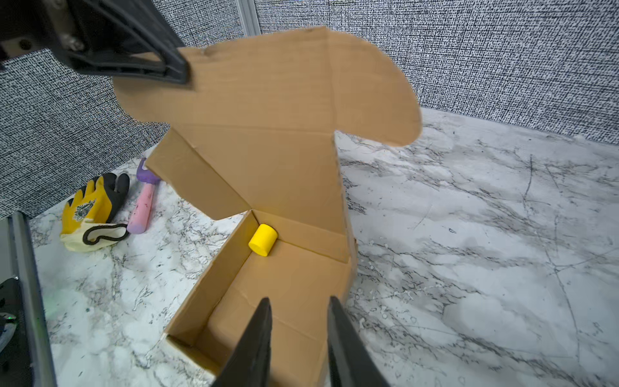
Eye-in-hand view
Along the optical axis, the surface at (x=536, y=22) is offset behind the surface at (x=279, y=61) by 0.252 meters.
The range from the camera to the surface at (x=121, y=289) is 0.309 meters.
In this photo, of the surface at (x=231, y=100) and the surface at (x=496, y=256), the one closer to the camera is the surface at (x=231, y=100).
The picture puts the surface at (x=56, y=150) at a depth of 0.487 meters.
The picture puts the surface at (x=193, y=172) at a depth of 0.220 meters.
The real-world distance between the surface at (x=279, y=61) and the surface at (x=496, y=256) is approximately 0.322 meters.
